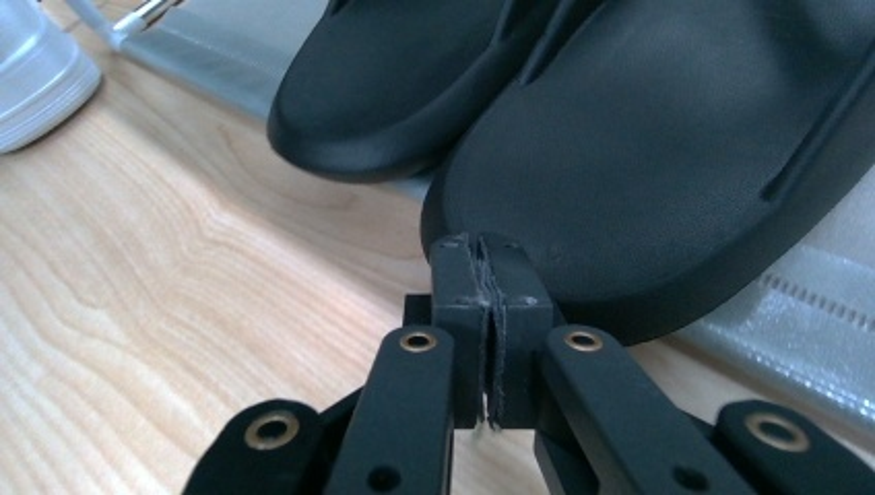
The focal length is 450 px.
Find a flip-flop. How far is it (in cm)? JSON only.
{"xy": [669, 147], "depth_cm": 12.2}
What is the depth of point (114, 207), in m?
0.213
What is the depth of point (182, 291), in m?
0.178
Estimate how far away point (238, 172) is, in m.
0.206
